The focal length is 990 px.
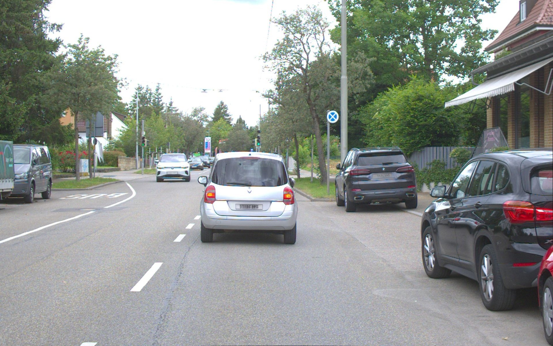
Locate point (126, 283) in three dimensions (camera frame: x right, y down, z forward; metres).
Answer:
(-1.72, 1.30, 11.39)

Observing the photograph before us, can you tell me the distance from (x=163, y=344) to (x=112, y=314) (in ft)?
5.08

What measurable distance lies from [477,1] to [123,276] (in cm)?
3716

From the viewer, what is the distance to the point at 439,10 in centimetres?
4561

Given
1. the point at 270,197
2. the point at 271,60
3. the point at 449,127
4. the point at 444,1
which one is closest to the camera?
the point at 270,197

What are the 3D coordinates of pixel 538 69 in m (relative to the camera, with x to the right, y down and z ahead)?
(7.80, -2.92, 29.15)

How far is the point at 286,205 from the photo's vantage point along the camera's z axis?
632 inches

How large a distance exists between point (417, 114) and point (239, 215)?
21.3 m

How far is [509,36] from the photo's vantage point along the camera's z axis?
5654 cm

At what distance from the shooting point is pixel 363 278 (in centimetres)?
1230

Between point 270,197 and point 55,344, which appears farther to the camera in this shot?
point 270,197

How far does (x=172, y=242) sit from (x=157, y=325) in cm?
770

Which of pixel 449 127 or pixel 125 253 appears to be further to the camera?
pixel 449 127

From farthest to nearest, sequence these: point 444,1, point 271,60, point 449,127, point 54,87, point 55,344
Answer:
point 54,87
point 444,1
point 271,60
point 449,127
point 55,344

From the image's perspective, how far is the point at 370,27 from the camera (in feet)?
150

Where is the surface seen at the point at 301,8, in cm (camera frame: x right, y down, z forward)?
(117, -680, 4199)

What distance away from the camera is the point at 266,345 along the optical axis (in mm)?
7887

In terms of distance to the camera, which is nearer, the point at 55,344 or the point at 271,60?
the point at 55,344

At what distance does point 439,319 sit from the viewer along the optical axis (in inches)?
364

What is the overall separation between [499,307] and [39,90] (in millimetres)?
47303

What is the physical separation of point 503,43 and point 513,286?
4831 centimetres

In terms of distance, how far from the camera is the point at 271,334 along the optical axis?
8484 mm

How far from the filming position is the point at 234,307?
32.1 feet
